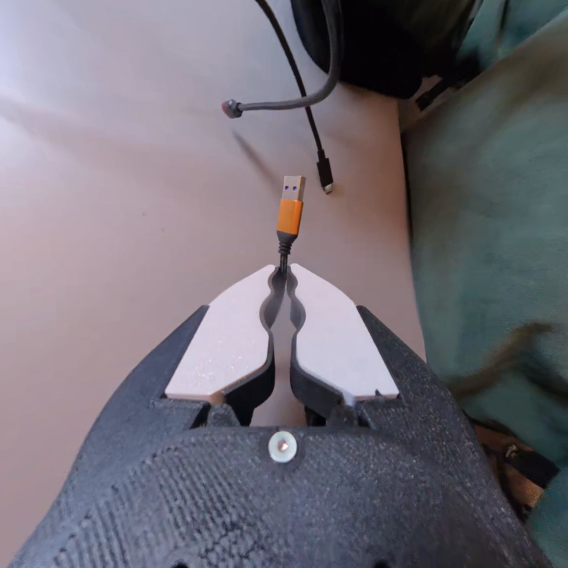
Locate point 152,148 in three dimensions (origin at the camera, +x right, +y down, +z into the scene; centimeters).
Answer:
(-8.9, -9.2, 16.2)

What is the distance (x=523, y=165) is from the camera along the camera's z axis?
0.201 m

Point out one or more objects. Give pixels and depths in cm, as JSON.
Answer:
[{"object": "small connector", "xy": [325, 172], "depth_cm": 21.5}, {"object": "grey table", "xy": [123, 184], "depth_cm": 15.2}, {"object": "orange USB-A plug", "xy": [291, 210], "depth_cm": 12.7}]

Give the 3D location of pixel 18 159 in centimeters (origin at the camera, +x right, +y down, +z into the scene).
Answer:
(-14.6, -6.8, 13.1)

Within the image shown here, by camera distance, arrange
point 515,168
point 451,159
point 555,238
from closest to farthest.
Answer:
point 555,238
point 515,168
point 451,159

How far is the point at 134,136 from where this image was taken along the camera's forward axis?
6.23 inches

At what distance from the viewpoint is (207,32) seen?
0.191 metres

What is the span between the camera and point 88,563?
3.6 centimetres

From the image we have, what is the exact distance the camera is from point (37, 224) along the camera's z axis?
131mm

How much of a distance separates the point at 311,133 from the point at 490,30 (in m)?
0.248

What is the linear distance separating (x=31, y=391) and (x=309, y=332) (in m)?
0.148

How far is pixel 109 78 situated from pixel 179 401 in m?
0.208

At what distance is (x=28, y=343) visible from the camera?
123 mm

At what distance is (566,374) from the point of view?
17.8 centimetres

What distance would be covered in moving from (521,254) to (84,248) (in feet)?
1.040

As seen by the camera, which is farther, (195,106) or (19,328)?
(195,106)

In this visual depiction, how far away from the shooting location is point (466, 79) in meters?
0.316

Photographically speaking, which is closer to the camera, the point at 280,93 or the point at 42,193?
the point at 42,193
